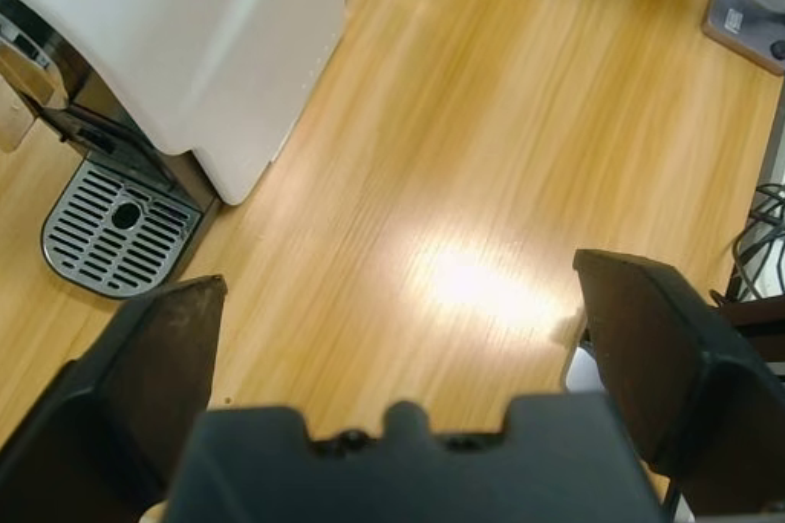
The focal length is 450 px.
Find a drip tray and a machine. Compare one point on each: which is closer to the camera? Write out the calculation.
Drip tray: pixel (115, 236), depth ≈ 29.5 cm
Machine: pixel (169, 40), depth ≈ 18.0 cm
Compare the depths: 18.0 < 29.5
Closer: machine
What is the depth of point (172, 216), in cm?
30.2
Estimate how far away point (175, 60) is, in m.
0.188
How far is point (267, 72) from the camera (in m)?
0.267
